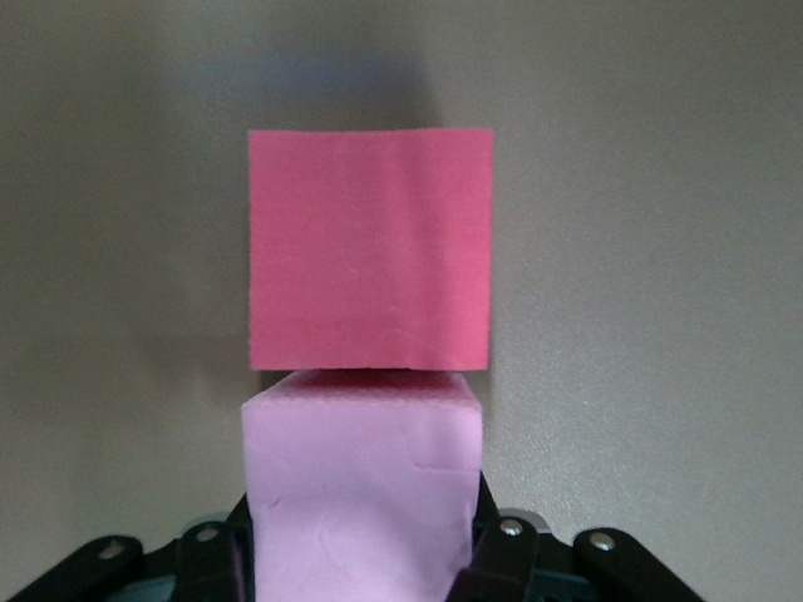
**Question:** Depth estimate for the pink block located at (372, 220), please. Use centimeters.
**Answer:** Roughly 11.8 centimeters from the viewpoint.

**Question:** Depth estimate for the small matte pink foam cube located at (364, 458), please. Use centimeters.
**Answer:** Roughly 11.9 centimeters from the viewpoint.

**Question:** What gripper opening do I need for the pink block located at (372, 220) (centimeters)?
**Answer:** Just about 5.8 centimeters.

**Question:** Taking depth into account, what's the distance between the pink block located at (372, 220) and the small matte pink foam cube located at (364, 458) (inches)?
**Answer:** Roughly 2.3 inches.

